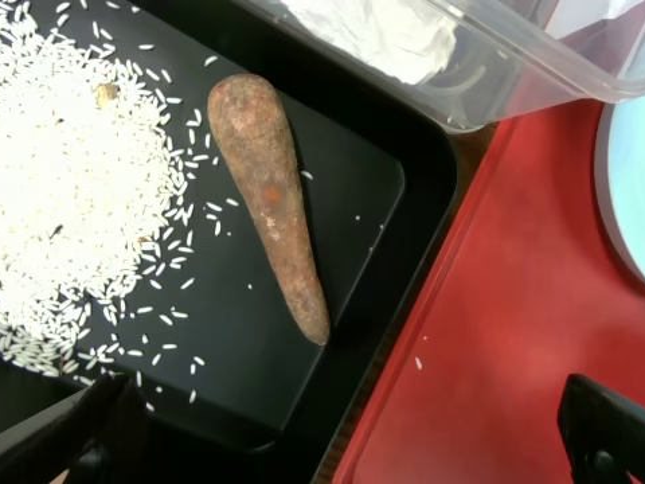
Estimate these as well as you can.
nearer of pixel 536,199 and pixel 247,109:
Pixel 247,109
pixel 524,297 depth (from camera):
9.3 in
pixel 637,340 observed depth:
9.8 in
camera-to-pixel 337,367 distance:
8.0 in
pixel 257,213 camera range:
7.5 in
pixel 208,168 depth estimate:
8.1 in
